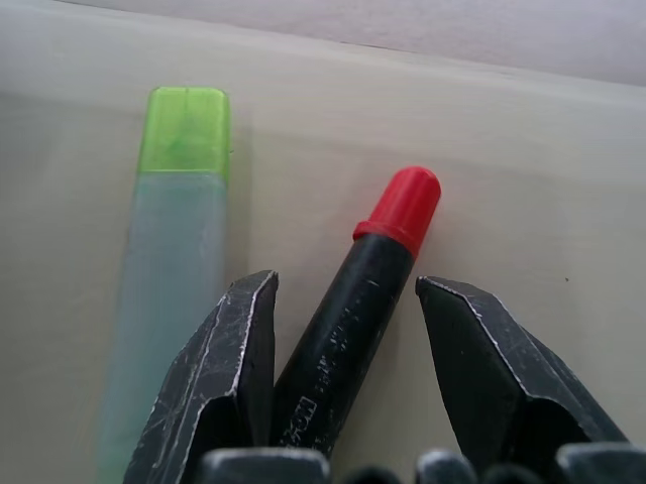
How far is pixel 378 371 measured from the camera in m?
0.11

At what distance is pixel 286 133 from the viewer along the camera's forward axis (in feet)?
0.45

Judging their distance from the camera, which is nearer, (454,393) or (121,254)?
(454,393)

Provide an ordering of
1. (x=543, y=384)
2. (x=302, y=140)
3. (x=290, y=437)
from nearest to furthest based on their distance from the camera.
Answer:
(x=543, y=384) → (x=290, y=437) → (x=302, y=140)

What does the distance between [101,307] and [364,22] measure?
0.15m

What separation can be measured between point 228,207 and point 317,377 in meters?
0.06

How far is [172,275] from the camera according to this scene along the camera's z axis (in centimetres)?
10.1

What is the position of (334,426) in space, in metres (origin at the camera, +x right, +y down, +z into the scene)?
(0.004, 0.043, 0.093)

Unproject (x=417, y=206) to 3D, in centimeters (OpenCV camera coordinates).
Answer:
(2.9, -1.0, 11.6)

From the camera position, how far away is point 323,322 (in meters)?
0.10

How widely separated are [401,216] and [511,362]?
0.187 ft

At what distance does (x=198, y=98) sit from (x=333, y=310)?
0.08 meters

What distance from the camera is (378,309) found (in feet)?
0.34

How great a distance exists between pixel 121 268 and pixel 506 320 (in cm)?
10.0

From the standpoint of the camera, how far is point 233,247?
119mm

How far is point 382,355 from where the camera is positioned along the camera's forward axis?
0.371 feet

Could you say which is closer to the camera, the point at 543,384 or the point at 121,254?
the point at 543,384

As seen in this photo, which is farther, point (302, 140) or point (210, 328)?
point (302, 140)

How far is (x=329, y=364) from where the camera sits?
0.10 m

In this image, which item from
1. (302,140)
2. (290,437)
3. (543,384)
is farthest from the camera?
(302,140)

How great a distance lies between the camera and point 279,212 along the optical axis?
0.405ft

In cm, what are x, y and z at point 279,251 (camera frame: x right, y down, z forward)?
(-1.2, 0.3, 11.9)
